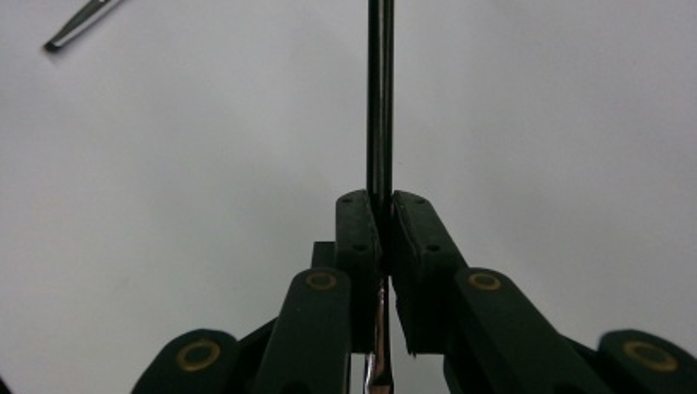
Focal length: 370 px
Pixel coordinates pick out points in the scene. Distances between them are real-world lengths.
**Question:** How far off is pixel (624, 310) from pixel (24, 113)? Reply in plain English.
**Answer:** It's about 29.4 cm.

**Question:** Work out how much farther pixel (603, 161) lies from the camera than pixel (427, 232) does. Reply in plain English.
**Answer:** Close to 8.2 cm.

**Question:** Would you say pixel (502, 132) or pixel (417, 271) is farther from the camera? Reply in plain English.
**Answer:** Pixel (502, 132) is farther.

